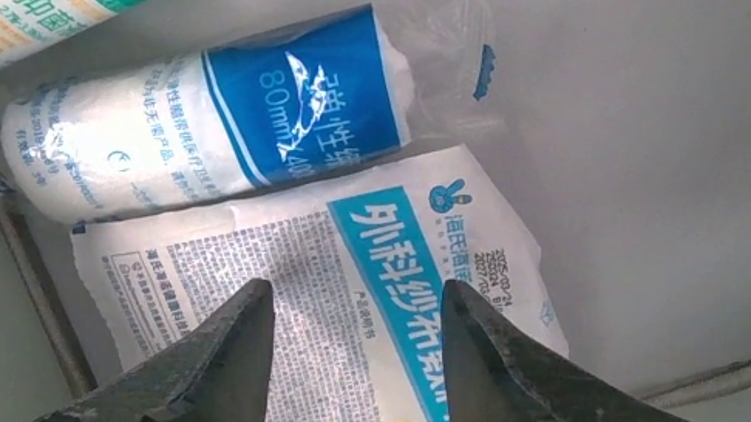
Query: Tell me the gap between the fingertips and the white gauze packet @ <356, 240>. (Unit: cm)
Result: 1.2 cm.
